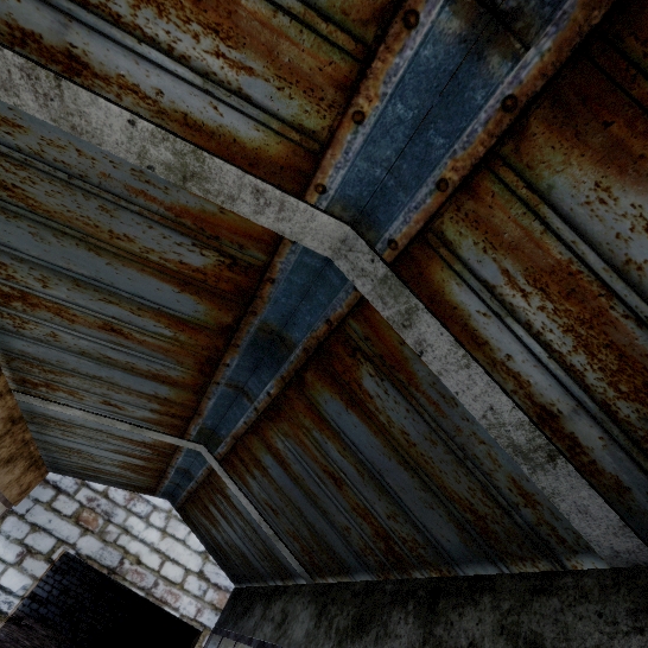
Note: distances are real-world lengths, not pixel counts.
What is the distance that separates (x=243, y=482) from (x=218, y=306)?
7.61 feet

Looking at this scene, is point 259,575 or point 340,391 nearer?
point 340,391

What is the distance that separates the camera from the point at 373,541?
268 centimetres

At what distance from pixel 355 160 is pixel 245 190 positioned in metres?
0.46

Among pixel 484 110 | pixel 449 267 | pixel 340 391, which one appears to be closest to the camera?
pixel 484 110

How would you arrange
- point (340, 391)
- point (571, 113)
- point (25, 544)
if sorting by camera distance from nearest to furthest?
point (571, 113), point (340, 391), point (25, 544)

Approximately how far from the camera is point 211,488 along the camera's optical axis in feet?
14.8

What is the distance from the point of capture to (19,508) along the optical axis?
215 inches

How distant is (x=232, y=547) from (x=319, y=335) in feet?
14.6

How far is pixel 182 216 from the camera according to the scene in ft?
5.76

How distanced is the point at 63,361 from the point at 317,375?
2109 mm

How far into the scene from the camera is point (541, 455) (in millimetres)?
1511

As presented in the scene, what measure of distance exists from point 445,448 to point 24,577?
639 cm

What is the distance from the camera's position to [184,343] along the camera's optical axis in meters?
2.55

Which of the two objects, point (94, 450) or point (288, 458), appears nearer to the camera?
point (288, 458)

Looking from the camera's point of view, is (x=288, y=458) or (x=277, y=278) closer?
(x=277, y=278)

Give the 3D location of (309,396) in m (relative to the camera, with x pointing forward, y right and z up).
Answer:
(2.41, -0.09, -0.47)

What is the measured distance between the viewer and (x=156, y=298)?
2.23m

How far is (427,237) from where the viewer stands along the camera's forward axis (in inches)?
57.8

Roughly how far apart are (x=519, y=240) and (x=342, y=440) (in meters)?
1.61

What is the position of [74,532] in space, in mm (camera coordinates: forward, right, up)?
(5580, -3728, -3123)

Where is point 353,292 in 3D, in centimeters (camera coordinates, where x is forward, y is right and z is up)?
(182, 14, 14)

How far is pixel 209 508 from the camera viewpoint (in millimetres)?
4959
